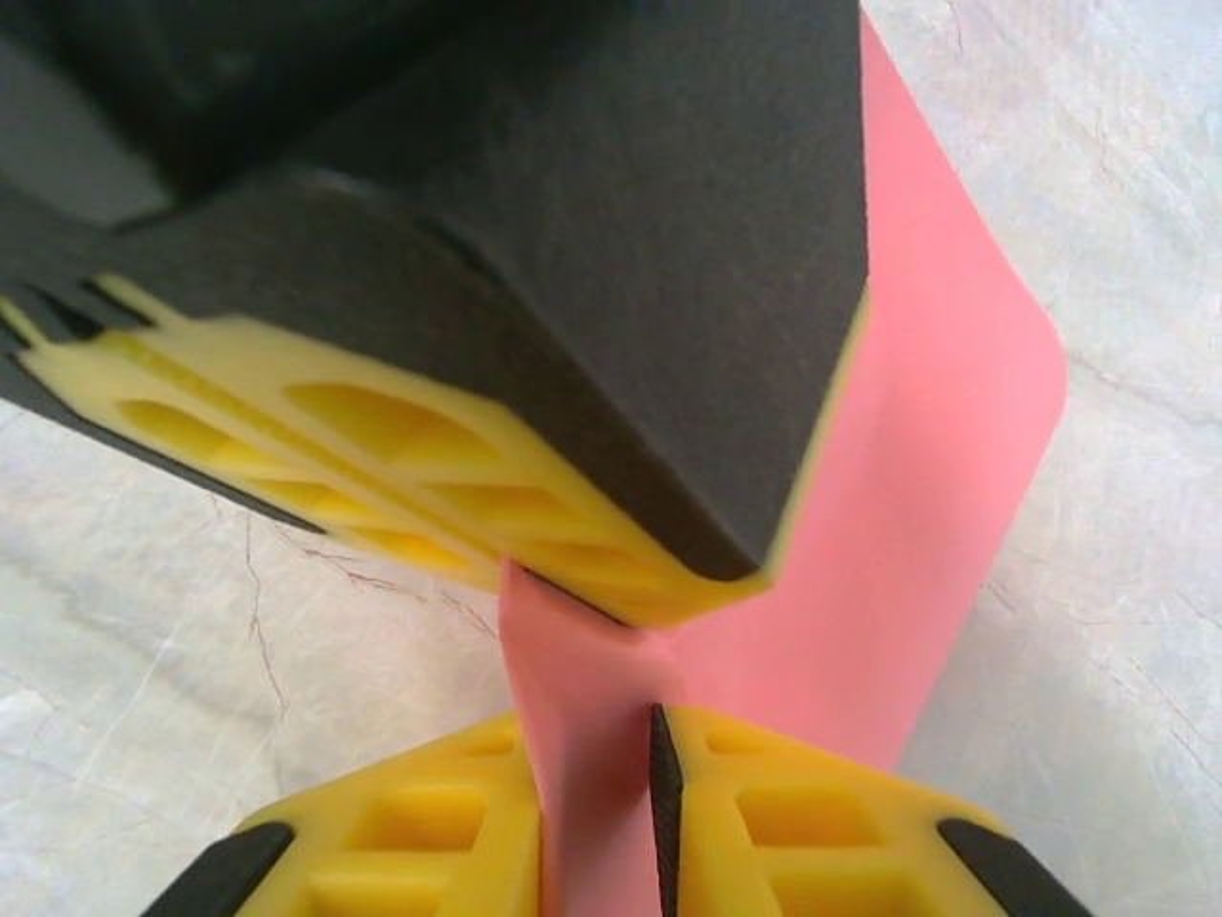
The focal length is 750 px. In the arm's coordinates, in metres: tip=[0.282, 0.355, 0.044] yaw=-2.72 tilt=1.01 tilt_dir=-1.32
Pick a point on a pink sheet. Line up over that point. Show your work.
Pink sheet: at (829, 660)
Spot straight below the gripper: (614, 744)
Error right in the image ≈ 0.048 m
Error up in the image ≈ 0.021 m
Image right, in the arm's axes = (cos(yaw), sin(yaw)) = (cos(-2.72), sin(-2.72)) = (-0.912, -0.409)
Image up, in the arm's axes = (-sin(yaw), cos(yaw)) = (0.409, -0.912)
Move = error right · image right + error up · image up = 0.048 · (-0.912, -0.409) + 0.021 · (0.409, -0.912) = (-0.035, -0.039) m
Goal = tip + move = (0.282, 0.355) + (-0.035, -0.039) = (0.247, 0.316) m
Distance to move = √((-0.035)² + (-0.039)²) = 0.052 m
Lined up before the move (within 0.02 m)? 0.052 ≥ 0.02, so no
